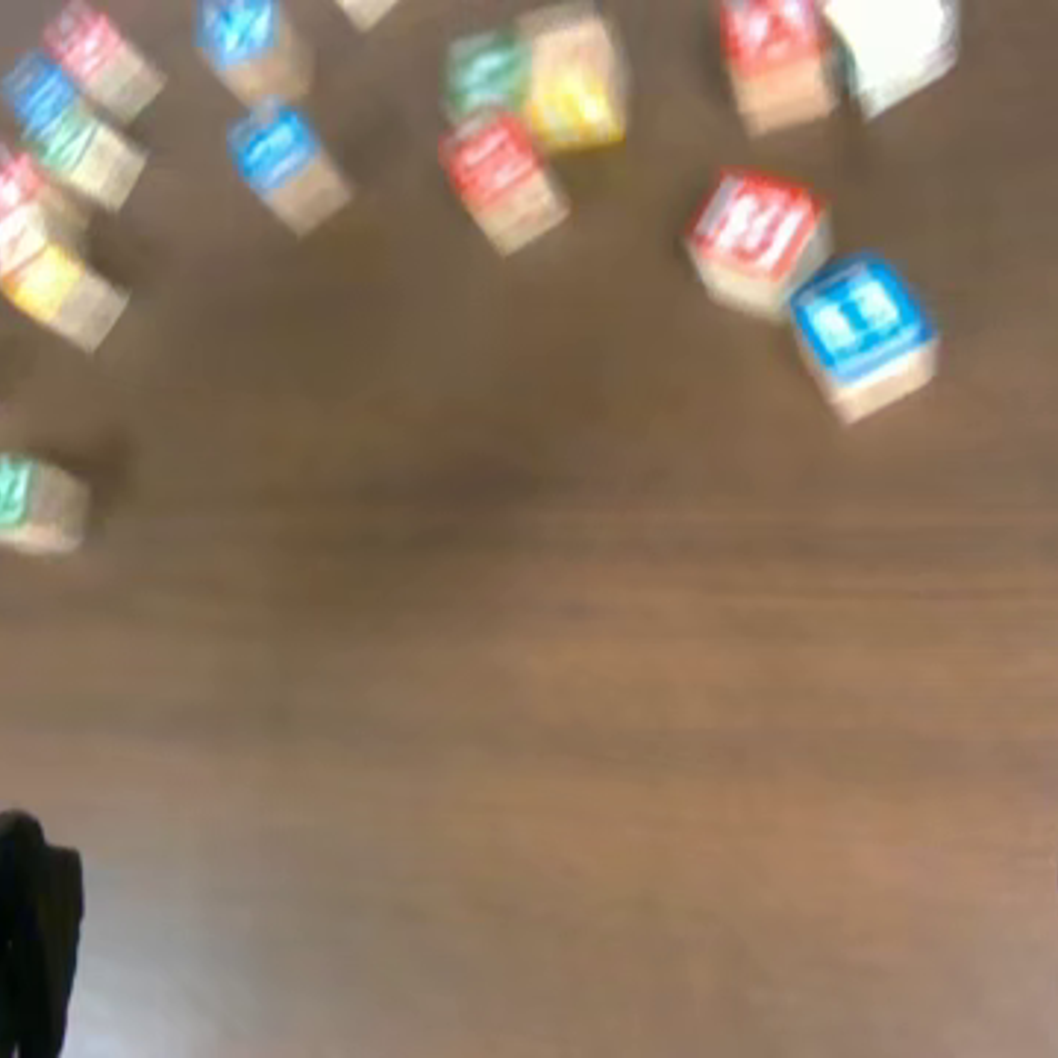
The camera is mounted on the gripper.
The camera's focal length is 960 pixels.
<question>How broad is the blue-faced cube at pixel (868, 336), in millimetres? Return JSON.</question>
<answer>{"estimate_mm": 35}</answer>
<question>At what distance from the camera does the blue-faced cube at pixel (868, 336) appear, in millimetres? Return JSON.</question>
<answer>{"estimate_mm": 286}</answer>
